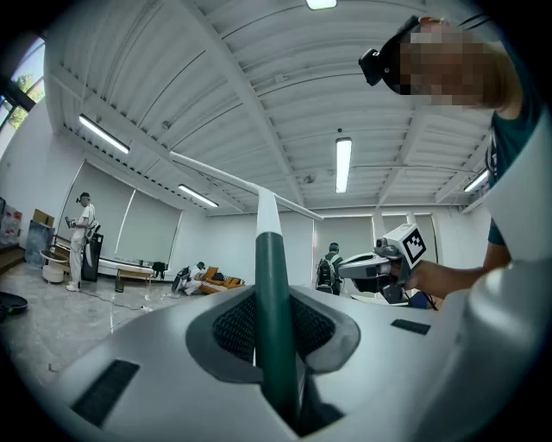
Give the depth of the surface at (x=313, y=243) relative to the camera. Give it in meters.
2.662m.
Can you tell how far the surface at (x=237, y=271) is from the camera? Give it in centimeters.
299.3cm.
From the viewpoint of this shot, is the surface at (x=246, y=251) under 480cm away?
Yes.
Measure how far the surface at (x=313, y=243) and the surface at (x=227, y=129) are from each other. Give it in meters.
2.478m.
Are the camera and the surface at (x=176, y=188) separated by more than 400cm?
No.
